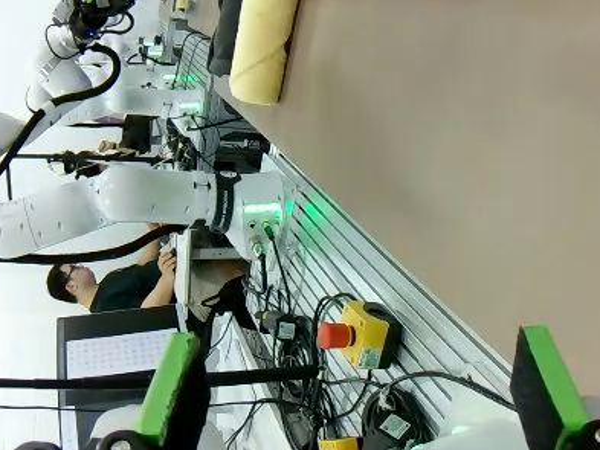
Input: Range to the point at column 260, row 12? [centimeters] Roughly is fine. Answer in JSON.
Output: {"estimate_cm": 73}
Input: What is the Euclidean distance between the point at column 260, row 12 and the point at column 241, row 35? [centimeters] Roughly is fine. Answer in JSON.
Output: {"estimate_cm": 4}
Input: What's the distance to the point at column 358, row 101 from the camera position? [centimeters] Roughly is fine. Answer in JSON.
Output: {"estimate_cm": 56}
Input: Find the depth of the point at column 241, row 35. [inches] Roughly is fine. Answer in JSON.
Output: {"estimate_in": 30}
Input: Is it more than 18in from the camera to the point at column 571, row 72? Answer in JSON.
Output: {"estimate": false}
